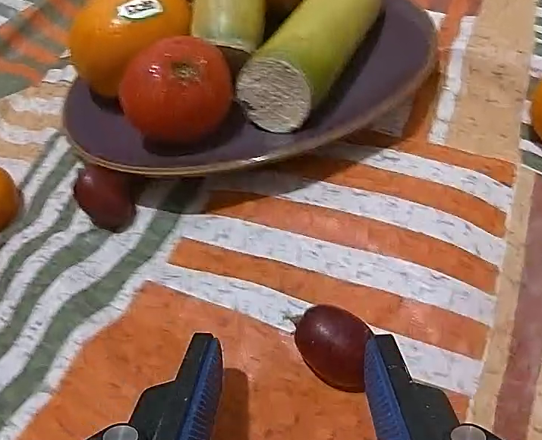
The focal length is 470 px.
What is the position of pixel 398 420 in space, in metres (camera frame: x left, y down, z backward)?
(-0.024, 0.038, -0.081)

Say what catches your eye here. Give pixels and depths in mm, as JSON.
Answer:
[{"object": "dark red fruit", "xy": [334, 346], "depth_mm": 124}]

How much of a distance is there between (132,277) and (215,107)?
73 millimetres

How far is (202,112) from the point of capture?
179mm

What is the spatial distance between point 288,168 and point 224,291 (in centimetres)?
5.7

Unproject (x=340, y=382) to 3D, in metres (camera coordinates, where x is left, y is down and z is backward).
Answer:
(-0.019, 0.046, -0.125)

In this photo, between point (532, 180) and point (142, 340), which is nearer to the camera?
point (142, 340)

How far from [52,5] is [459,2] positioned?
0.304m

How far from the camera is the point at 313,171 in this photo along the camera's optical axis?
179 millimetres

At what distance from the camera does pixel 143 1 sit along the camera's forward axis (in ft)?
0.656

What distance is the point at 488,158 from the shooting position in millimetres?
174

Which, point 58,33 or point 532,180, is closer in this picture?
point 532,180

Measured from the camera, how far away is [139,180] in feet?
0.653

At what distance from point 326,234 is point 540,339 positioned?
82 mm

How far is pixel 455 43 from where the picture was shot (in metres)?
0.210

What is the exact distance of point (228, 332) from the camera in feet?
0.470

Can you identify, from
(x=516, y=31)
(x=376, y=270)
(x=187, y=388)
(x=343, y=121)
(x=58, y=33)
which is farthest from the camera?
(x=58, y=33)

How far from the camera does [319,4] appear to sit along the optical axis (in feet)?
0.661
